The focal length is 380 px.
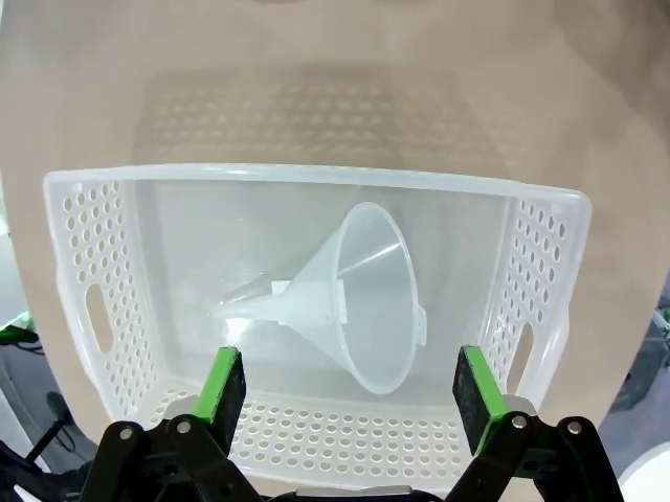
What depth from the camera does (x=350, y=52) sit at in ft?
0.656

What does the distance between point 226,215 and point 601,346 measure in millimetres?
308

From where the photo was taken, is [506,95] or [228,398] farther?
[506,95]

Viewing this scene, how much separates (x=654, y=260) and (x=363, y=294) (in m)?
0.232

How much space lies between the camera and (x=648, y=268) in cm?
22.2

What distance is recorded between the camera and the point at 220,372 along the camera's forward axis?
0.121 m

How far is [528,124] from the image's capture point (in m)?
0.202

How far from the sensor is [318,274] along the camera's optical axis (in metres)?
0.255

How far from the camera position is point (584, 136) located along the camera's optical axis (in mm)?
198

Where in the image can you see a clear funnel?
[361,298]

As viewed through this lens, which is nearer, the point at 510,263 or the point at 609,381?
the point at 510,263

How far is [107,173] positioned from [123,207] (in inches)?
3.31

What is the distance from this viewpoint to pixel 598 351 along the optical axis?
0.831 feet

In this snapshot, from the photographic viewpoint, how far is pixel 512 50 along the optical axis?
0.612 ft

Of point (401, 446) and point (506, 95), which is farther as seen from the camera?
point (401, 446)

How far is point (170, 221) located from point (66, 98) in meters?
0.138

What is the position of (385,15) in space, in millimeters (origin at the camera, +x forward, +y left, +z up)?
(189, -28, 141)

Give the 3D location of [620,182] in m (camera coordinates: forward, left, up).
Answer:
(0.204, -0.193, 0.050)
